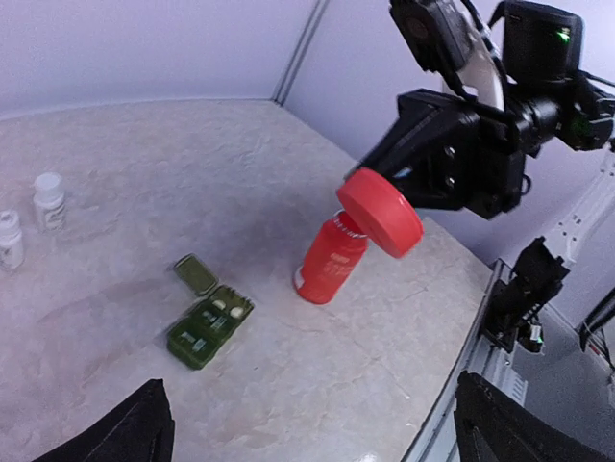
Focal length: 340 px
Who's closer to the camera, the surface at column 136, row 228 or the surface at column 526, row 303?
The surface at column 136, row 228
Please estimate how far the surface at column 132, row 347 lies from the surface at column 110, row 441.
22.2 cm
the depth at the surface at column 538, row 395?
39.4 cm
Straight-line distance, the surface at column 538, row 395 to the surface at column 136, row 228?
60.4 cm
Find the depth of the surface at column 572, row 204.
57.5 cm
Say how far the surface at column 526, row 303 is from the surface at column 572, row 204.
29.8 cm
